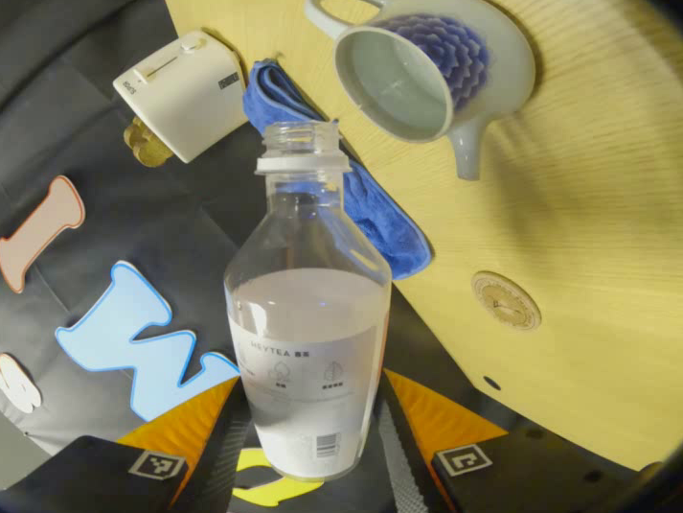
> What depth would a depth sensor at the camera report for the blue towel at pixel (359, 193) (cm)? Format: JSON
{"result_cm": 39.1}
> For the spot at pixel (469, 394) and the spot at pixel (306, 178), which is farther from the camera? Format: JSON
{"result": "spot at pixel (469, 394)"}
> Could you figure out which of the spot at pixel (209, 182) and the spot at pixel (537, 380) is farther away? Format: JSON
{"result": "spot at pixel (209, 182)"}
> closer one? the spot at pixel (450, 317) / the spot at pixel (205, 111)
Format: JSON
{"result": "spot at pixel (205, 111)"}
